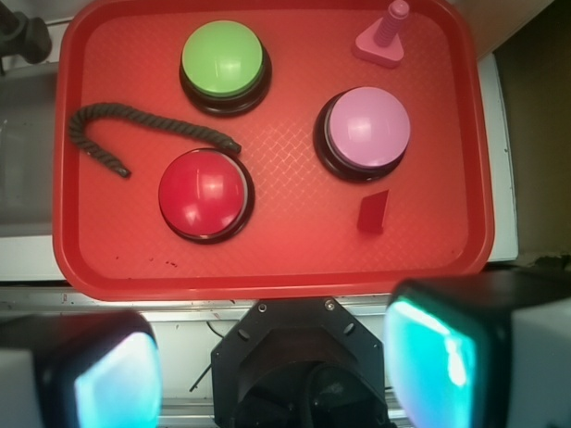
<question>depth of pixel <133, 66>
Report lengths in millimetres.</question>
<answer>288 millimetres</answer>
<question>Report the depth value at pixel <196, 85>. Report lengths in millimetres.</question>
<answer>261 millimetres</answer>
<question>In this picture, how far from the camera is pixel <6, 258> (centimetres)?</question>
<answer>27.8 centimetres</answer>
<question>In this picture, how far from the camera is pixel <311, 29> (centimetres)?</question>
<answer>30.1 centimetres</answer>
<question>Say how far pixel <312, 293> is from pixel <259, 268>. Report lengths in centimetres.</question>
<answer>5.3 centimetres</answer>
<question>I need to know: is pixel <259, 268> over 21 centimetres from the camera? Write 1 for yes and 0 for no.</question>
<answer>1</answer>
